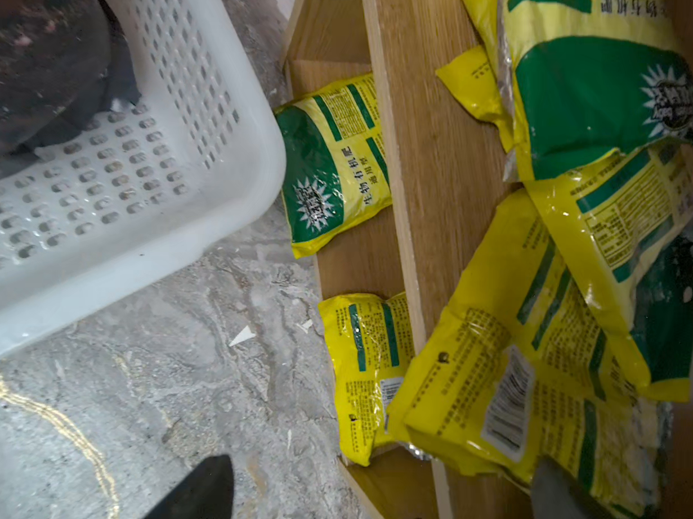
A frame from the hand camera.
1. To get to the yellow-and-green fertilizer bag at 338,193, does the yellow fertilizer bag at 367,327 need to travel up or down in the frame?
up
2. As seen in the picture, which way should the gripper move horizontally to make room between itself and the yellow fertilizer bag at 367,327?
right
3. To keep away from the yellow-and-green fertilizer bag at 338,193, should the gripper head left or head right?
right
